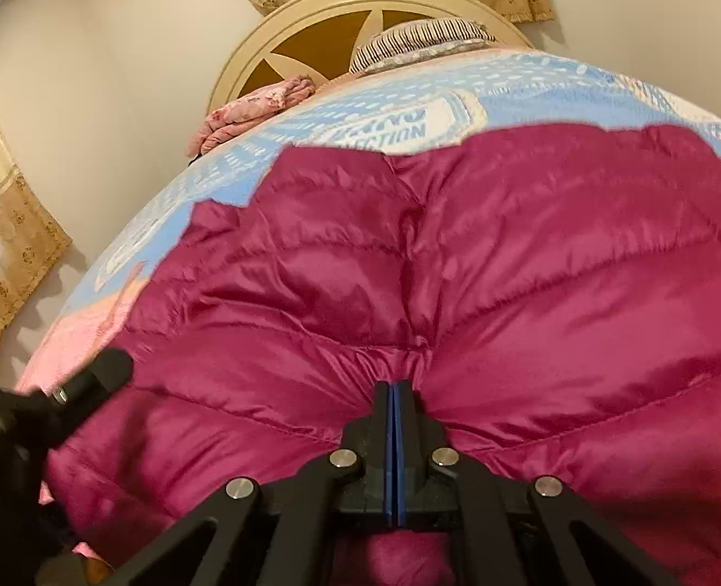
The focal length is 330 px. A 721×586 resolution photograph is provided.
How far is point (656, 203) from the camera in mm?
103

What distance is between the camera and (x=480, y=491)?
0.062m

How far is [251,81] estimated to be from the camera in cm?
149.0

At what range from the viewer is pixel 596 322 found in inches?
3.61

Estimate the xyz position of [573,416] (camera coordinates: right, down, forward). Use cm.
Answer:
(6.5, 3.8, 8.1)

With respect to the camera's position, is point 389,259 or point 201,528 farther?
point 389,259

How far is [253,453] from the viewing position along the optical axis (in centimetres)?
10.2

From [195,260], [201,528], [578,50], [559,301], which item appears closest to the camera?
[201,528]

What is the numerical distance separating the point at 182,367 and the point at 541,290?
16.0 centimetres

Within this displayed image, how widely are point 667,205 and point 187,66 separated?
221.4cm

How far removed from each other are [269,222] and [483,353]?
131 mm

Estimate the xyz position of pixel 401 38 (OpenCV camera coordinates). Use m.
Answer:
(0.141, -1.067, 1.082)

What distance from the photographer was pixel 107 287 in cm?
48.2

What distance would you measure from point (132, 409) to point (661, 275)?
22.8 centimetres

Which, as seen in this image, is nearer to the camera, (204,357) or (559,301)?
(559,301)

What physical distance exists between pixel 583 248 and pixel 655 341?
4.8cm

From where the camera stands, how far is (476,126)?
32.7 cm

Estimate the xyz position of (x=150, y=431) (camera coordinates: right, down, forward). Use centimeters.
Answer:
(-9.2, 5.8, 11.2)

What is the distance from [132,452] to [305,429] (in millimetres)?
82

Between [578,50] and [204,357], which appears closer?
[204,357]

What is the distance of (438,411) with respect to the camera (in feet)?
0.350

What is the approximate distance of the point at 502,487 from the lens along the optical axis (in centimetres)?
6.5

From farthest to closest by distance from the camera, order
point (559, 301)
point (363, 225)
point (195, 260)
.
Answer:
point (195, 260), point (363, 225), point (559, 301)
